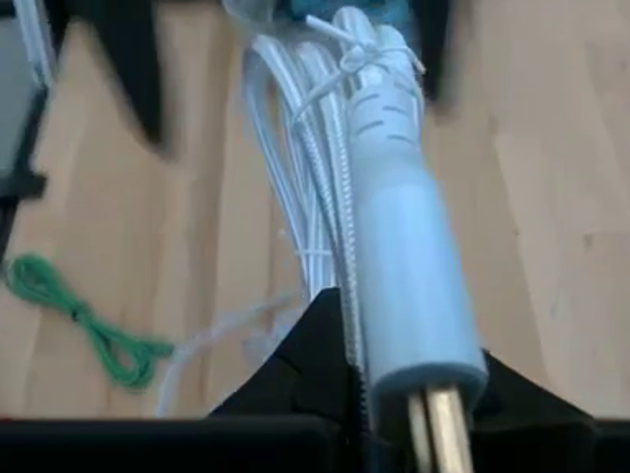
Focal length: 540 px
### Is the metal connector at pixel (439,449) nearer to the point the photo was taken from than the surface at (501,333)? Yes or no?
yes

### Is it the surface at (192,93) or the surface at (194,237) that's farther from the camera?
the surface at (192,93)

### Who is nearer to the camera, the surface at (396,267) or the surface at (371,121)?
the surface at (396,267)

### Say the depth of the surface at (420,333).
6.5 cm

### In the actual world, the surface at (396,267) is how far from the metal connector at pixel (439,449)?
2.3 cm

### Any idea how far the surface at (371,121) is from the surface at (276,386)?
5.1 cm

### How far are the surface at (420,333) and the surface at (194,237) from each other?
39.8 cm

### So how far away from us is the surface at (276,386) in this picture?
6.5 cm

